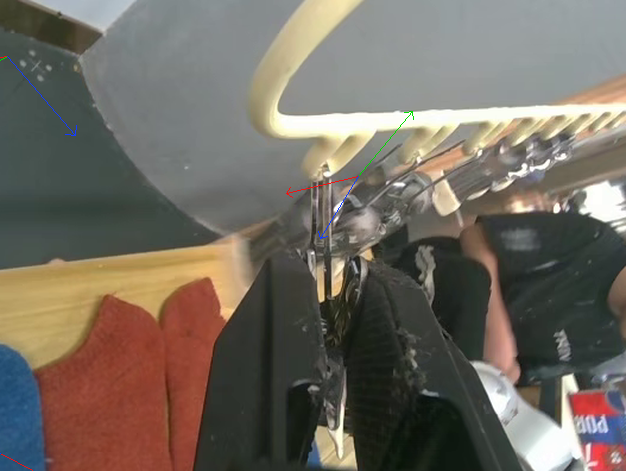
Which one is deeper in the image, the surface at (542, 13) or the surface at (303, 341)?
surface at (542, 13)

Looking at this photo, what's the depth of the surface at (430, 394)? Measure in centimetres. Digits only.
6.2

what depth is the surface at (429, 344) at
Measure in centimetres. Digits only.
7.0

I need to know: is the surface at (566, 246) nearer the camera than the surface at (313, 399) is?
Nope.

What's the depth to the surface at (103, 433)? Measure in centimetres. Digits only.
28.9

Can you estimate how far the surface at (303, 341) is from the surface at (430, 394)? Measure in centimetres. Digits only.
1.9

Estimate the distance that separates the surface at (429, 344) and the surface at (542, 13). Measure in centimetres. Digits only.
77.9

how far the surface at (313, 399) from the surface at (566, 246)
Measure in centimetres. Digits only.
112.9

